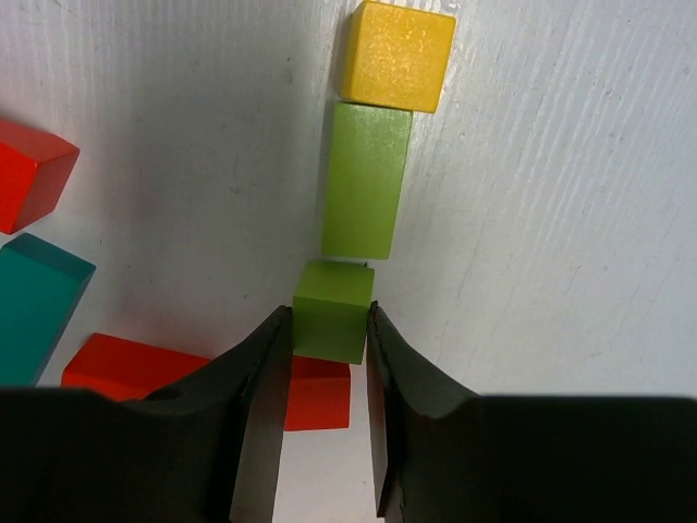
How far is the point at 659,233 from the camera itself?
16.8cm

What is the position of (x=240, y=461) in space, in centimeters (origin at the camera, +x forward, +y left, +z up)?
(7.0, 1.8, -3.2)

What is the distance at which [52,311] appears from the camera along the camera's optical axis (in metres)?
0.147

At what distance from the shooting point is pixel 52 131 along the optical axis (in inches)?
5.26

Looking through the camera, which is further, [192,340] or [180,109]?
[192,340]

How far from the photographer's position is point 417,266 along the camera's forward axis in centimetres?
16.5

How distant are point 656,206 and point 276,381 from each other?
15.7 centimetres

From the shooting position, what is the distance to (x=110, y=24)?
0.123 metres

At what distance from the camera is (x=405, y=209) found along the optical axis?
0.508 feet

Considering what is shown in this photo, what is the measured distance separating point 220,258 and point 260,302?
0.075ft

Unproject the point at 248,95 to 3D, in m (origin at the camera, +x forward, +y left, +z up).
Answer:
(0.135, 0.032, 0.055)

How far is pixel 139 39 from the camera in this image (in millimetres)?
126

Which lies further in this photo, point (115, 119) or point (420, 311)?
point (420, 311)

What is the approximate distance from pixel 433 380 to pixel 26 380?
0.156 metres

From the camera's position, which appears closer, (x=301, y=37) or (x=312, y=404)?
(x=301, y=37)

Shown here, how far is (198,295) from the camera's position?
162 millimetres

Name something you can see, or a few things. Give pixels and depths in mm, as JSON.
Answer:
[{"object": "green cube", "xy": [331, 311], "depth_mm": 143}, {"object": "yellow cube", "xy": [395, 55], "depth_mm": 112}, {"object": "red block", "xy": [318, 392], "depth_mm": 155}, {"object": "green block", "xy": [366, 181], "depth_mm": 137}]
